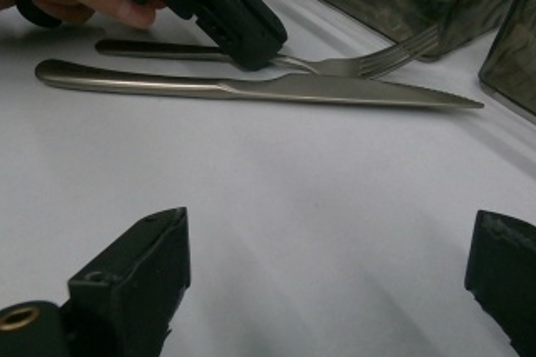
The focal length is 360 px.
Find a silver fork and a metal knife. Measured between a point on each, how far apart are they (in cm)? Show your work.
Silver fork: at (371, 65), depth ≈ 19.5 cm
Metal knife: at (303, 87), depth ≈ 18.3 cm
Gap in the image plane ≈ 4.0 cm
Depth gap = 19.5 − 18.3 = 1.2 cm
Distance = √(gap in the image plane² + depth gap²) = √(4.0² + 1.2²) = 4.2 cm
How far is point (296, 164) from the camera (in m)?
0.160
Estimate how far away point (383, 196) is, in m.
0.148
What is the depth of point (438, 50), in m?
0.199
